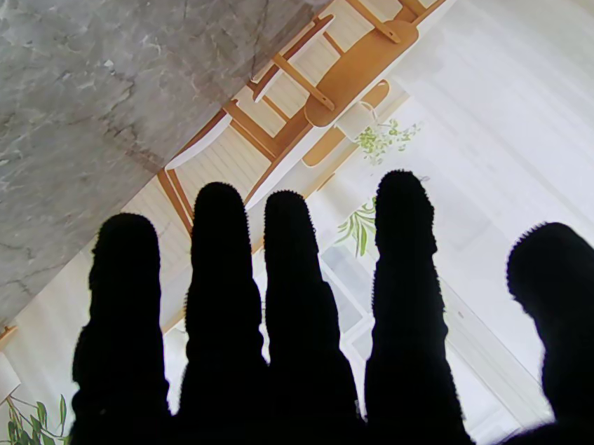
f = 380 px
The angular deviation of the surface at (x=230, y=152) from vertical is 16°.
